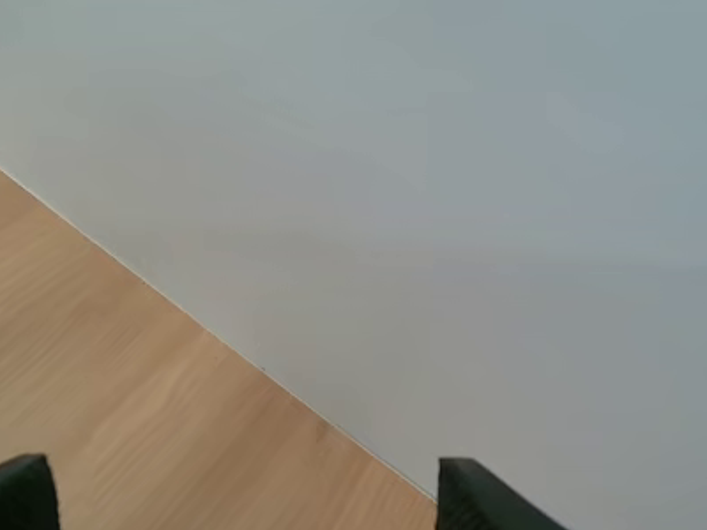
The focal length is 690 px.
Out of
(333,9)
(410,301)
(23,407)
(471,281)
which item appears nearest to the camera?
(333,9)

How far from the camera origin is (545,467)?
0.485m

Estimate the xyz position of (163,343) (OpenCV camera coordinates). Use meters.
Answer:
(-0.163, 0.068, 0.579)

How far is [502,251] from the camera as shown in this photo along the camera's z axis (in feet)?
1.324

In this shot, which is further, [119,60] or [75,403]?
[75,403]

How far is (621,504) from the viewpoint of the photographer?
1.530ft

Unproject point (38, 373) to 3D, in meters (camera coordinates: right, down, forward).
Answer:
(-0.247, 0.085, 0.521)

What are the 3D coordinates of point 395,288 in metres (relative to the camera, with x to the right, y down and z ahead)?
(0.027, 0.016, 0.463)

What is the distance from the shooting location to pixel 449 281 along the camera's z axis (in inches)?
17.12

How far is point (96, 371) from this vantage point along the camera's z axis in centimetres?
54.0

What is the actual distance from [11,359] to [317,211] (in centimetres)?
27.4

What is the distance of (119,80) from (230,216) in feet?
0.405

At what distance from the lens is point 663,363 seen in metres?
0.389

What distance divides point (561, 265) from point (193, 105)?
259mm

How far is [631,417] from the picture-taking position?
0.422m

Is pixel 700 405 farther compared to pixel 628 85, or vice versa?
pixel 700 405

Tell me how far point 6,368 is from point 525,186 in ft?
1.331

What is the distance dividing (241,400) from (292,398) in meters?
0.046

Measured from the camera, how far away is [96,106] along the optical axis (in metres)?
0.513

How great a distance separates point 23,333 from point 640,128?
1.534 feet

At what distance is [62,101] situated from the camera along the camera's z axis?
1.733 feet

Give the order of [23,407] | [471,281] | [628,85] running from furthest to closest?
[23,407], [471,281], [628,85]

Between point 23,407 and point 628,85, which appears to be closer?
point 628,85
